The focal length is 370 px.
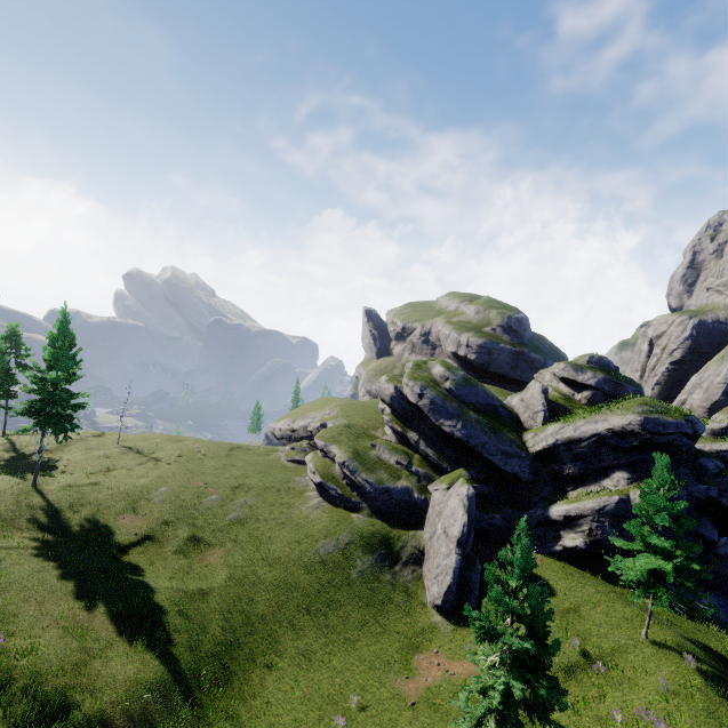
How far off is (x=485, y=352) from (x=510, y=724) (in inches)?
1923

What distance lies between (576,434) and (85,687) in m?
33.4

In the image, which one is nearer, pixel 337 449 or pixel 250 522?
pixel 250 522

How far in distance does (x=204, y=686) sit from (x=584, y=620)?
22.4m

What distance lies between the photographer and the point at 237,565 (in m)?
27.8

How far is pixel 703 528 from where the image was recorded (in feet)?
87.3

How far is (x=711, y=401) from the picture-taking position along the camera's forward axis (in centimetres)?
4947

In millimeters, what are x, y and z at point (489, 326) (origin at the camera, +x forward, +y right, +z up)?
(62422, 21502, 6378)

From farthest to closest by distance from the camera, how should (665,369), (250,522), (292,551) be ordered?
(665,369), (250,522), (292,551)

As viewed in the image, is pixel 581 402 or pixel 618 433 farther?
pixel 581 402

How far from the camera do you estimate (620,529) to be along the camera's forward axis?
2633 cm

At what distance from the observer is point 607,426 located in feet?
91.0

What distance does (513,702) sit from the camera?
13.1 meters

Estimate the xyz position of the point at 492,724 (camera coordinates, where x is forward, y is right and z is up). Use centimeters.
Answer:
(1349, 473, -1330)

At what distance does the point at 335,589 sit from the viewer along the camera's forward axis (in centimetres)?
2720

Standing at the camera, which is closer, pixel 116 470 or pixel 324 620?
pixel 324 620

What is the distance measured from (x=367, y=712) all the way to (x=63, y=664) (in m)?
14.7

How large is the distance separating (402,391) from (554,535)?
1896 centimetres

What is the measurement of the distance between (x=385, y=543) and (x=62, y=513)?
2576 cm

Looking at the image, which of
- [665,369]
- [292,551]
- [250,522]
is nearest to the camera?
[292,551]

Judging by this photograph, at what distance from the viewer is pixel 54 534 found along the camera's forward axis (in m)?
26.2

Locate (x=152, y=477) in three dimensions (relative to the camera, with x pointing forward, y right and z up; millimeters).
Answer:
(37769, -21789, -11708)

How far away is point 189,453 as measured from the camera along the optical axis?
45957 mm
